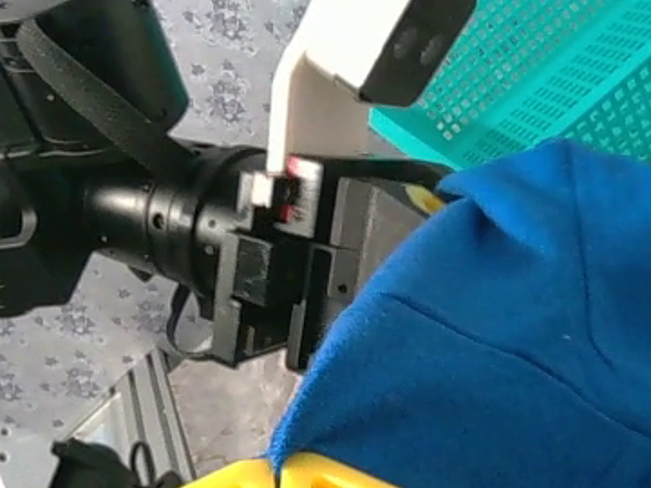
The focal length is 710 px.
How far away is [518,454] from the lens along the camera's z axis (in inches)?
4.99

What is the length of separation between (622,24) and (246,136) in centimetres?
38.6

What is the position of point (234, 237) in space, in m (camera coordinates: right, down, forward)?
(-0.027, -0.002, 0.204)

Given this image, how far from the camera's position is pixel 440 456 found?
0.391 feet

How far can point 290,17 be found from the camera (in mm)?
736

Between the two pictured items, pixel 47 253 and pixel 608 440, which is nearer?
pixel 608 440

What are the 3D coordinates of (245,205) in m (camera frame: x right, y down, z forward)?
(-0.024, -0.012, 0.210)

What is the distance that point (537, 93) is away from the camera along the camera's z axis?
0.686 meters

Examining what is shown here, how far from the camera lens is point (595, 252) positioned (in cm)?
14.9

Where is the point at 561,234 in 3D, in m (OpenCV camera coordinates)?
(0.048, -0.002, 0.147)

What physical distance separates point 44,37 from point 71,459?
0.363m

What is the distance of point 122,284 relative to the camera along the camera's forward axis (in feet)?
2.572

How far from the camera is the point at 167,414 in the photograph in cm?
72.0

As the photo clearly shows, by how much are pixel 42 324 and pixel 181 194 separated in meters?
0.597

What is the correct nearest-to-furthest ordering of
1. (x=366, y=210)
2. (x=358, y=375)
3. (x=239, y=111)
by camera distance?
(x=358, y=375), (x=366, y=210), (x=239, y=111)

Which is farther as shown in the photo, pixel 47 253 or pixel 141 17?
pixel 47 253

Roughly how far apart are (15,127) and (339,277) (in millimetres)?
131

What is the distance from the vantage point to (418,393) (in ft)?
0.385

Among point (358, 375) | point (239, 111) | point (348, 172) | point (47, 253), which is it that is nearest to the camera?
point (358, 375)

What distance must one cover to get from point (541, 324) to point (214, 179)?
0.140m

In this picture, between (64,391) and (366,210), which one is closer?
(366,210)

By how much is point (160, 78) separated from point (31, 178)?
0.064 m

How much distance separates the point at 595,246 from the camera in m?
0.149
